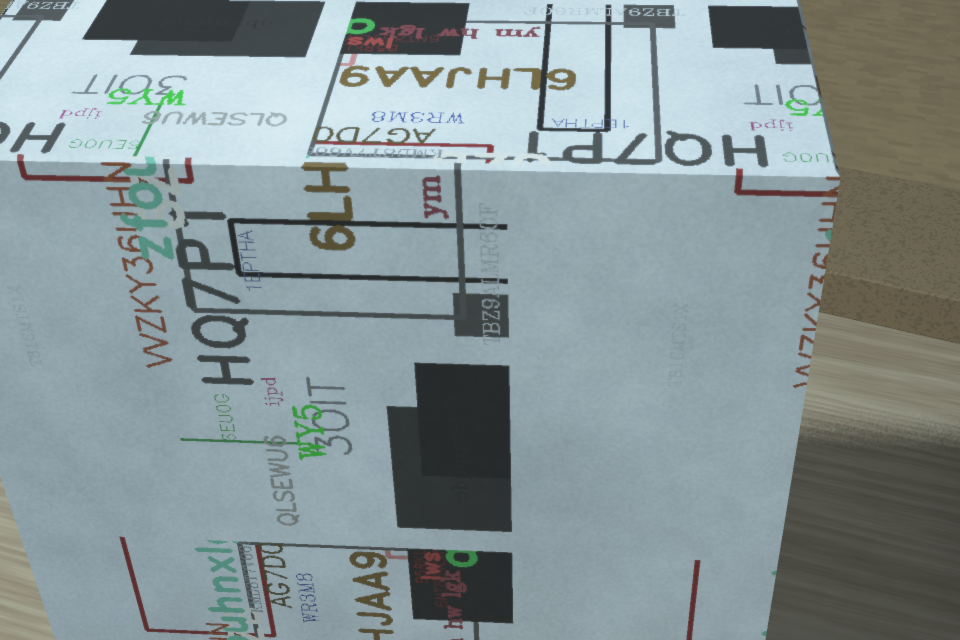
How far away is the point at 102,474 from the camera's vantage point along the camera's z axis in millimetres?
274

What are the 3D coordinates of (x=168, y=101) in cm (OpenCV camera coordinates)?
(-5.4, -3.8, 24.1)

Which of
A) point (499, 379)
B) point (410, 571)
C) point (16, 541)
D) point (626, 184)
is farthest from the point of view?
point (16, 541)

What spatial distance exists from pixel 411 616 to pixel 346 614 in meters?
0.01

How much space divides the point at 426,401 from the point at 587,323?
0.04 metres

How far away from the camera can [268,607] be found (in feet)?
0.97

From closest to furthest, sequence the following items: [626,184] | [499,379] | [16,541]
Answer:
[626,184]
[499,379]
[16,541]

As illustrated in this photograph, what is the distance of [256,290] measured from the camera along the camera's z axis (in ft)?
0.79

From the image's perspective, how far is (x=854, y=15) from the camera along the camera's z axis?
2789mm

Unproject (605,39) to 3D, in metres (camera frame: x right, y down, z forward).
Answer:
(0.023, -0.051, 0.255)

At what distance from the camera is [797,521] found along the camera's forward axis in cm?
45.2

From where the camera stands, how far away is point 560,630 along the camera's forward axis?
0.29m

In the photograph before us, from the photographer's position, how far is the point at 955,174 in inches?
91.71

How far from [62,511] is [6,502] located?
0.661 feet

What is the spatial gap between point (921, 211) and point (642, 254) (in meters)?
0.35

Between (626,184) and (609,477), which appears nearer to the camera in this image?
(626,184)

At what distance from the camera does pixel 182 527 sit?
28.2cm

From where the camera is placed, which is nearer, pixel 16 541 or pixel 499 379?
pixel 499 379

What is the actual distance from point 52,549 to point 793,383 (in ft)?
0.51

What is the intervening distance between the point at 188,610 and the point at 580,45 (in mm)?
145

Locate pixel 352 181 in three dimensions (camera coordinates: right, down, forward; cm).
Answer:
(-2.1, -2.2, 22.6)

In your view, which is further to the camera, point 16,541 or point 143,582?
point 16,541

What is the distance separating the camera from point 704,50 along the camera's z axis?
0.25 metres
